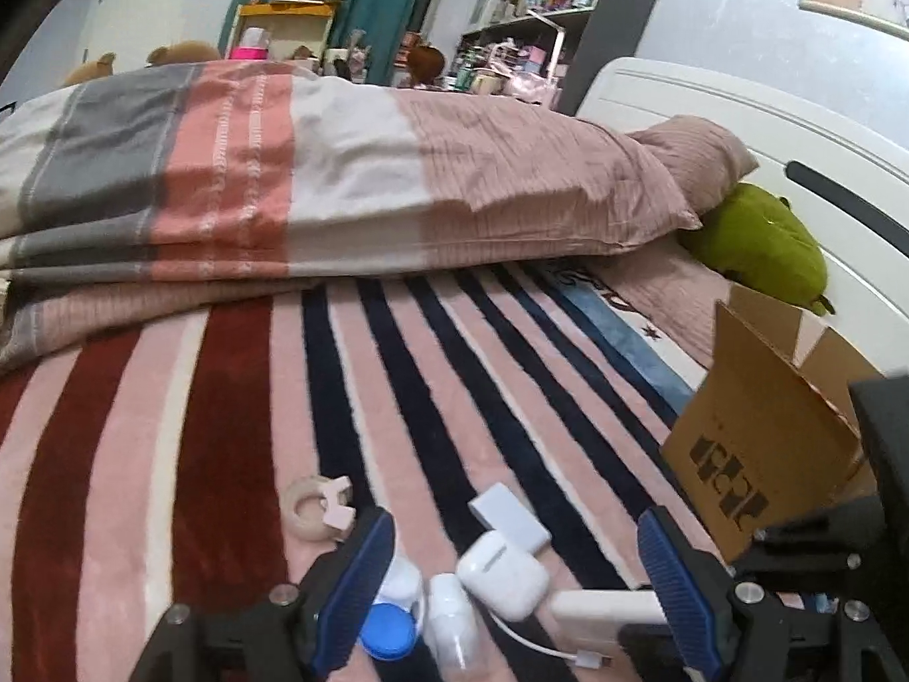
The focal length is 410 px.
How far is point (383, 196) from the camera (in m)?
0.390
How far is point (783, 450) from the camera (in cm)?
23.4
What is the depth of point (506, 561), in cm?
22.1
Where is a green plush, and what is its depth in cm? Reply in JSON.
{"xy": [764, 246], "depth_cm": 62.1}
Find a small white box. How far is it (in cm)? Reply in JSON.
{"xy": [509, 516], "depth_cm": 25.5}
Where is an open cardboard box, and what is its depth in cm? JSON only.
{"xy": [764, 438], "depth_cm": 25.2}
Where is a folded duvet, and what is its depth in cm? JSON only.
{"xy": [286, 174], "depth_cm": 34.1}
